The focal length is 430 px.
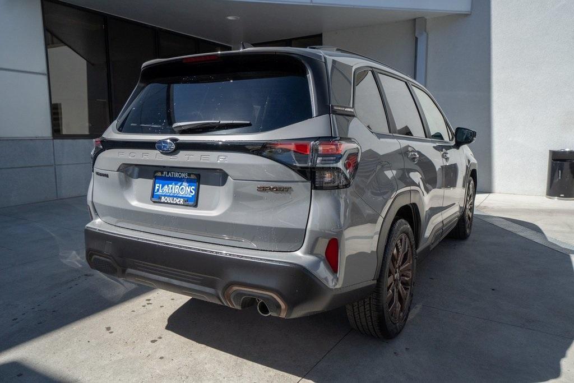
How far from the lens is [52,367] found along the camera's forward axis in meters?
2.61

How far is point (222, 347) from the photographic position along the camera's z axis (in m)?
2.84

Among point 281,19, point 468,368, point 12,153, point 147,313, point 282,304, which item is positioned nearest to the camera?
point 282,304

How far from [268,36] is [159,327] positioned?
989cm

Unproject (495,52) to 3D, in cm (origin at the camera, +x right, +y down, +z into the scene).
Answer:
(450, -301, 938)

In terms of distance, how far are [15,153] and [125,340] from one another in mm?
5913

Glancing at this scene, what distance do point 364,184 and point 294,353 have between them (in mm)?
1208

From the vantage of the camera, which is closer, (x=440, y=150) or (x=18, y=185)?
(x=440, y=150)

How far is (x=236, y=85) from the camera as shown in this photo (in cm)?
248

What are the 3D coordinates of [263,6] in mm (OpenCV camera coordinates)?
(-474, -3773, 8852)

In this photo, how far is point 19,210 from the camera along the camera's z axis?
705 cm

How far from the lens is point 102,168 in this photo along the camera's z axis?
2.80 meters

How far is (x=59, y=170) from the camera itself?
8.12 m

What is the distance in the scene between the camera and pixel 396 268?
2924 mm

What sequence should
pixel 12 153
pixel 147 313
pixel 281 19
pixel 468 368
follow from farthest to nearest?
pixel 281 19 → pixel 12 153 → pixel 147 313 → pixel 468 368

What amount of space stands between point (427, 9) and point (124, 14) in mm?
6529

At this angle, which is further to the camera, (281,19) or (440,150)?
(281,19)

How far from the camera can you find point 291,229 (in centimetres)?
216

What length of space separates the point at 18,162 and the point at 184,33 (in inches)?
221

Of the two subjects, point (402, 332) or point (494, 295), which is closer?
point (402, 332)

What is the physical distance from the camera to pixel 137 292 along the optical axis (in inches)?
147

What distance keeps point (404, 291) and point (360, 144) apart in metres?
1.25

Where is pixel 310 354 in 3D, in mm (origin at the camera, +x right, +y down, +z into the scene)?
(152, 1039, 2764)
